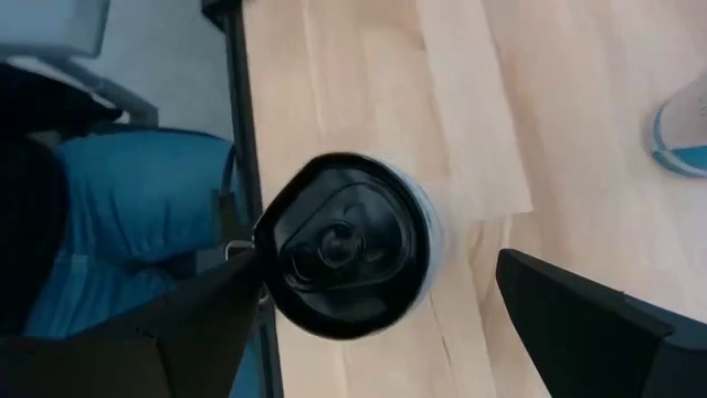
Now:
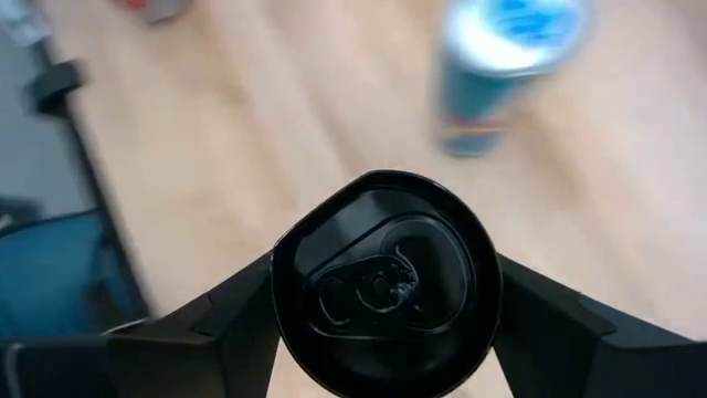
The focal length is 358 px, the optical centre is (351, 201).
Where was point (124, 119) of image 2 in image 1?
[288, 39]
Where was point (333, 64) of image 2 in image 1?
[540, 25]
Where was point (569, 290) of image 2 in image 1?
on the gripper
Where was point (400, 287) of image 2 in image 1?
moved
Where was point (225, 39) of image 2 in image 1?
out of view
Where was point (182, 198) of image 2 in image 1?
[329, 132]
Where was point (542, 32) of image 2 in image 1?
out of view
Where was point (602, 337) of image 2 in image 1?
on the gripper
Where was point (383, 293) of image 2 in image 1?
moved
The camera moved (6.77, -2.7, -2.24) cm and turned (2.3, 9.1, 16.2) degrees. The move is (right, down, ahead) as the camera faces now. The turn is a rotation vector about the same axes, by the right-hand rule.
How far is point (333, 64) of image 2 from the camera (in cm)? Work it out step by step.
Match in image 1: (540, 25)
Lens distortion: small
With the camera's turn undone = (540, 25) rotated by (-2.3, -9.1, -16.2) degrees = (421, 17)
Disparity in x = 421 − 333 = 88 px
Pixels from centre = 421 − 351 = 70 px
Depth = (focal length × move right − pixels from centre × move ahead) / disparity = (358 × 6.77 − 70 × (-2.24)) / 88 = (2423.66 − (-156.8)) / 88 = 2580.46 / 88 = 29.3 cm
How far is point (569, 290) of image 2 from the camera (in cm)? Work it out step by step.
Match in image 1: it moves with the camera, so can't triangulate
Estimated depth ≈ 7.7 cm
